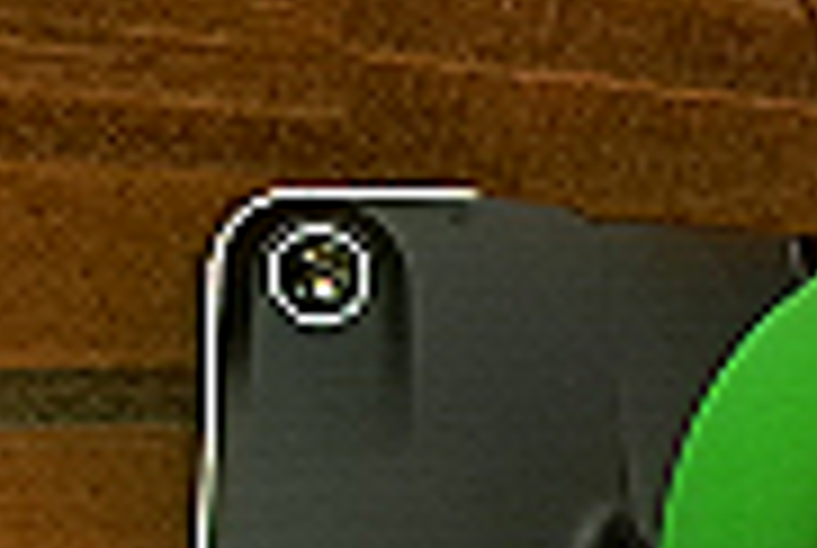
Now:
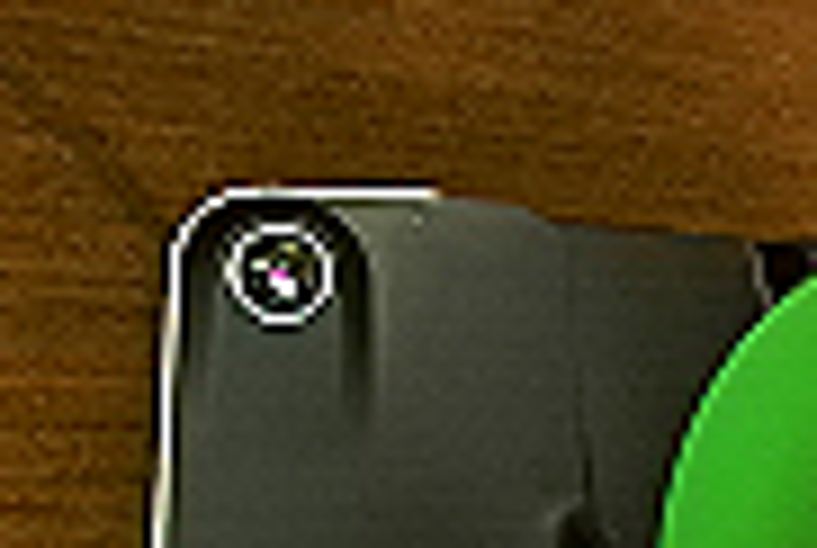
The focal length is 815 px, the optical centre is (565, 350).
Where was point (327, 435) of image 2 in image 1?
[366, 436]
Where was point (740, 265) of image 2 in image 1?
[777, 258]
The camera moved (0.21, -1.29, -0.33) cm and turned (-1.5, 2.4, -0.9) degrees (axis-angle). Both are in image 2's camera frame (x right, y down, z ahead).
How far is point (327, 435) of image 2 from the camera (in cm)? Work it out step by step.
Same point in image 1: (366, 436)
Lens distortion: small
Corrected for the turn = (366, 436) rotated by (1.5, -2.4, 0.9) degrees = (329, 412)
Parallax in y = 412 - 435 = -23 px
Pixels from centre = 412 - 350 = 62 px
Depth = (focal length * move down - pixels from centre * move ahead) / parallax = (815 * (-1.29) - 62 * (-0.33)) / (-23) = (-1051.35 - (-20.46)) / (-23) = -1030.89 / (-23) = 44.8 cm
